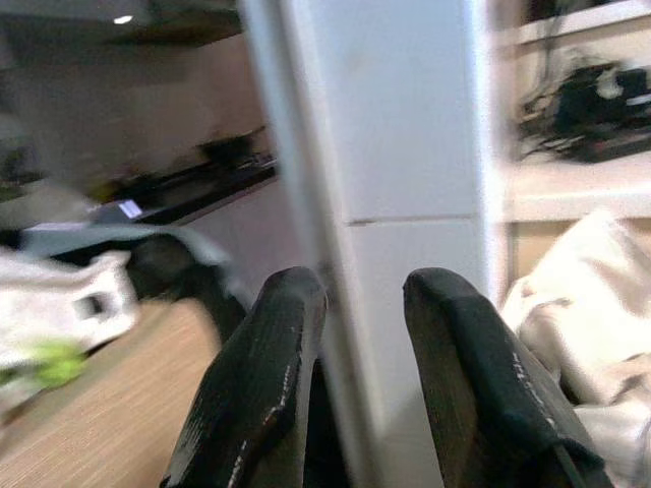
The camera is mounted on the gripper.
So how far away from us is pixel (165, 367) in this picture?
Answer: 11 inches
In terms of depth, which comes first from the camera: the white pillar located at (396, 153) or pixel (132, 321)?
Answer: pixel (132, 321)
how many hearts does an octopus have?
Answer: an octopus has three hearts.
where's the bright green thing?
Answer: it's on the left, next to the white fabric on the wooden surface.
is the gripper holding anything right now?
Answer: no, nothing between its fingers
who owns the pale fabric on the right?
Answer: i can't tell who owns it from a photo.
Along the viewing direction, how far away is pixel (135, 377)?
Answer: 10 inches
